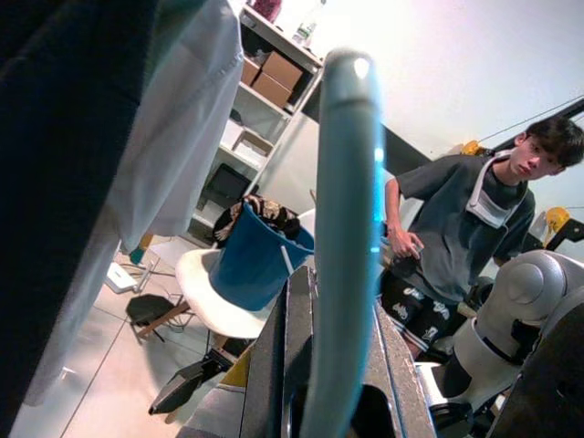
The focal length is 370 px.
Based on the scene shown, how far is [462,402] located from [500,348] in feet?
0.232

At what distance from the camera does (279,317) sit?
82 millimetres

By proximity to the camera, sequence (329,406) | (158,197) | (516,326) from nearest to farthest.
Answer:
(329,406)
(516,326)
(158,197)

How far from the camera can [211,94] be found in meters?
0.516

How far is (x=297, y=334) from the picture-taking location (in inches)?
2.95

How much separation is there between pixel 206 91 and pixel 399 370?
0.505 m

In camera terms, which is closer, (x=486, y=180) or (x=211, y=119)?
(x=211, y=119)

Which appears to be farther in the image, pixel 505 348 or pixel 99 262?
pixel 99 262

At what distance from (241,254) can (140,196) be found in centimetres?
57.3

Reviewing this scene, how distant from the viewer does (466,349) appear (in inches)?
13.99

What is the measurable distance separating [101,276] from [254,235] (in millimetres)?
510

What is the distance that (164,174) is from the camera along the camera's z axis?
518 mm

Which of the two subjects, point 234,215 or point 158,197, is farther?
point 234,215

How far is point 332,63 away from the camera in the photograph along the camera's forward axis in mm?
78

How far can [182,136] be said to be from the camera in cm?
51.1

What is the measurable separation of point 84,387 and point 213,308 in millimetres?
500

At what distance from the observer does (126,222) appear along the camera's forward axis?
52.0 centimetres

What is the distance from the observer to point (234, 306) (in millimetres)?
1079

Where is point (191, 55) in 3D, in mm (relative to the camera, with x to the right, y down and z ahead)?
(-128, -211, 482)

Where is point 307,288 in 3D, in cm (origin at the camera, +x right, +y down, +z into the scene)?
(0.4, 1.7, 8.8)

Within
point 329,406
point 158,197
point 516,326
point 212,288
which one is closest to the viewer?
point 329,406

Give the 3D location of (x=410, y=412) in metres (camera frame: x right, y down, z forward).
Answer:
(0.021, 0.034, 0.063)

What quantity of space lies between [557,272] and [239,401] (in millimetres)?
335
